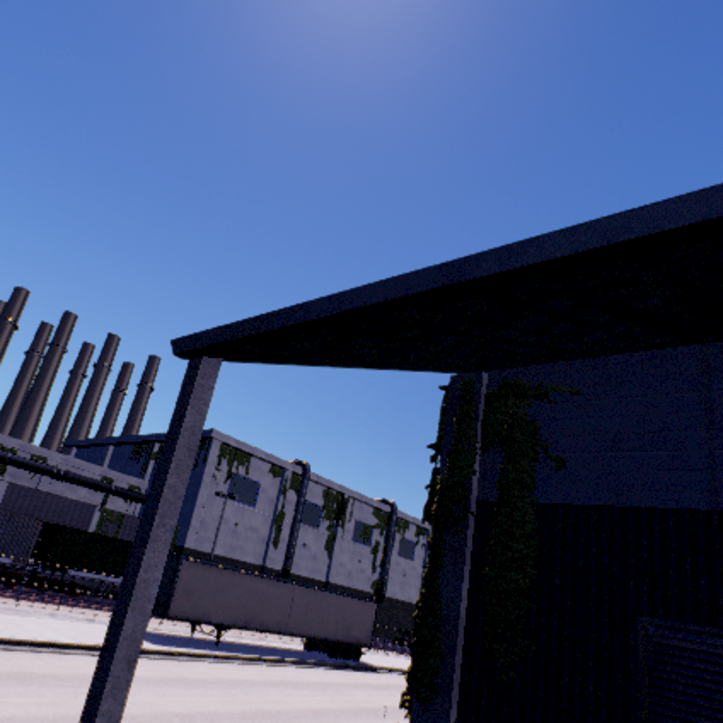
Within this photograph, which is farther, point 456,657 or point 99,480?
point 99,480

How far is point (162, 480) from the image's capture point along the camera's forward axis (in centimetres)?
520

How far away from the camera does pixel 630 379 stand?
9.12 meters

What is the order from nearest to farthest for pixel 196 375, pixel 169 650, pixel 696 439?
pixel 196 375, pixel 696 439, pixel 169 650

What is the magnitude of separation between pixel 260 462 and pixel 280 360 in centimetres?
5032

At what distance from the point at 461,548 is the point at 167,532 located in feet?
18.7

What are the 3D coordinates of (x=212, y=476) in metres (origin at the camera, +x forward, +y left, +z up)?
(49.81, 14.18, -10.99)

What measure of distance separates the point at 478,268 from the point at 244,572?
27.0 m

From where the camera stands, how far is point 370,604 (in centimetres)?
3426

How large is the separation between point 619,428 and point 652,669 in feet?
11.0

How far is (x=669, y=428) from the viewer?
27.8ft

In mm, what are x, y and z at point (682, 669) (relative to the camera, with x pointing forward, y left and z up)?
(7267, -4117, -4008)

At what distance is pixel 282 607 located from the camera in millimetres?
28725

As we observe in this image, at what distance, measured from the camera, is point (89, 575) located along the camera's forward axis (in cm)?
3196

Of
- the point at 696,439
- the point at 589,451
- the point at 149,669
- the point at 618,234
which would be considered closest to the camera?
the point at 618,234

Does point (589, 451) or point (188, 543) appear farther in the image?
point (188, 543)

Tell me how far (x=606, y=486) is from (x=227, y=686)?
15.4m

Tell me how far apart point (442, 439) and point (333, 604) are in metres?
25.1

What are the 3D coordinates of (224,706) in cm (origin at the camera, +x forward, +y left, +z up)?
(1477, 394, -989)

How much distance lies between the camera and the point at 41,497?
39146mm

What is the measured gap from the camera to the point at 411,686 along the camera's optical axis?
866 centimetres

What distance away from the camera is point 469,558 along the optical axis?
9278mm

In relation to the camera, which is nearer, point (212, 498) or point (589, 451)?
point (589, 451)
